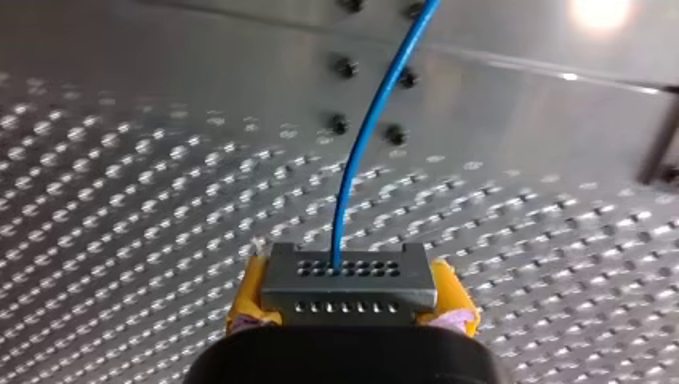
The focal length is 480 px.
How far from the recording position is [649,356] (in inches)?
12.01

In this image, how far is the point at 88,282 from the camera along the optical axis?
0.334m

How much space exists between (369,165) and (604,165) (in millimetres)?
120

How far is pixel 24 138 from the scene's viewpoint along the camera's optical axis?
11.10 inches

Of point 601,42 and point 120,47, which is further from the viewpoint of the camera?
point 120,47

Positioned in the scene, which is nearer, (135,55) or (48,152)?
(135,55)

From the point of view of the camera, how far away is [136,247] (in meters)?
0.313

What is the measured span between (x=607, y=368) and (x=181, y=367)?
0.981ft

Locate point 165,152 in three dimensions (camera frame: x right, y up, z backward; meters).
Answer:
(-0.100, 0.030, -0.275)

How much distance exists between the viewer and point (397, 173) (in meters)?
0.263

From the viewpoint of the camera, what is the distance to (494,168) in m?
0.255

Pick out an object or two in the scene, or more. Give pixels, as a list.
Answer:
- connector (348, 277)

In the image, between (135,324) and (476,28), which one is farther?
(135,324)

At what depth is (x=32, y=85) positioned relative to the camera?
0.868 feet

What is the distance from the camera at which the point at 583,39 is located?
0.218 metres

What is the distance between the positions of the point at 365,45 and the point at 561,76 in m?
0.093

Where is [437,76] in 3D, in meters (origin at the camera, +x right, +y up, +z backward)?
(0.047, 0.063, -0.235)

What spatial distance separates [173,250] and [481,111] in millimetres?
206
